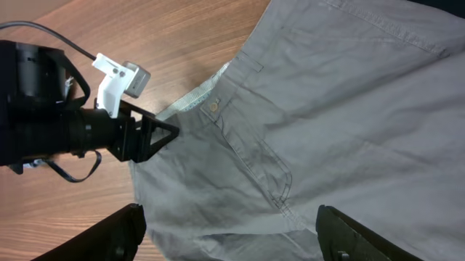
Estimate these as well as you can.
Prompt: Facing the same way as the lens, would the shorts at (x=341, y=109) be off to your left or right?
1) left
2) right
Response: 2

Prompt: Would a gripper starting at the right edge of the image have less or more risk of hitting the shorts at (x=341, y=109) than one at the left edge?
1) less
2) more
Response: 2

